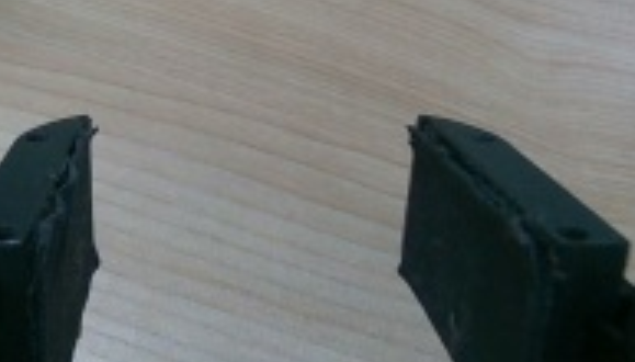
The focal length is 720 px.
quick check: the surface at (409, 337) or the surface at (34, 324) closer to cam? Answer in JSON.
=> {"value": "surface at (34, 324)"}
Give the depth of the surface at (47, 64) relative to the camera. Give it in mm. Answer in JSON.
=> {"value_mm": 194}
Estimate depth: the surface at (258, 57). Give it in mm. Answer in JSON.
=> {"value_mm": 207}
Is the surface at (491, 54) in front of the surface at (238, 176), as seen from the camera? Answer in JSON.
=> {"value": false}
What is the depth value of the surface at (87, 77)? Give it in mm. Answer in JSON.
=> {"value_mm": 194}
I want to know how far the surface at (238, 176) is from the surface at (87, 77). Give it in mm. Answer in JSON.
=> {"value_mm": 53}
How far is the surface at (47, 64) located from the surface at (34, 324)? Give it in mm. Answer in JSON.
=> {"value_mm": 140}
